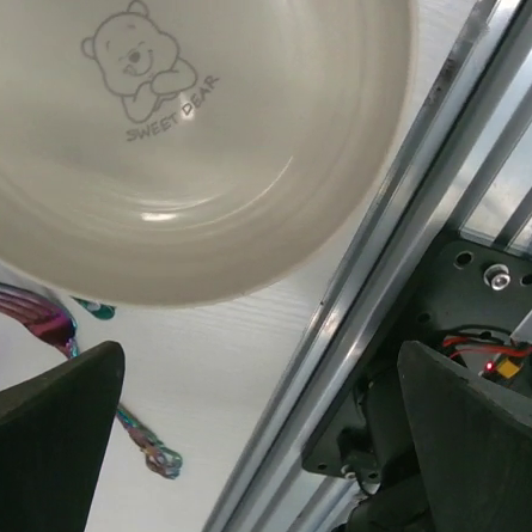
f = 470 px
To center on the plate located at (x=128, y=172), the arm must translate left.
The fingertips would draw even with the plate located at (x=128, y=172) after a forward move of 0.089 metres.
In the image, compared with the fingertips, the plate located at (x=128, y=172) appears higher.
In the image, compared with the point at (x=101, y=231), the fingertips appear lower.
